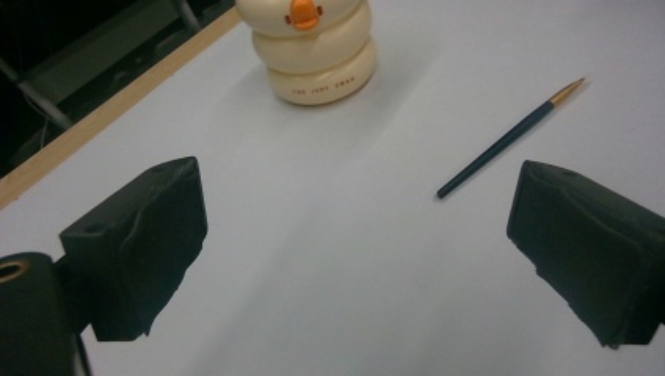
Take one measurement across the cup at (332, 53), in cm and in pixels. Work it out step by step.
Actual span ≈ 10.0 cm
Edges: (258, 53), (375, 53)
Span in the image = 375 - 258 = 117 px
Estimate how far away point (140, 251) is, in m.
0.07
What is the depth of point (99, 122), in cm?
41.5
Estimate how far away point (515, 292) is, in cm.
17.3
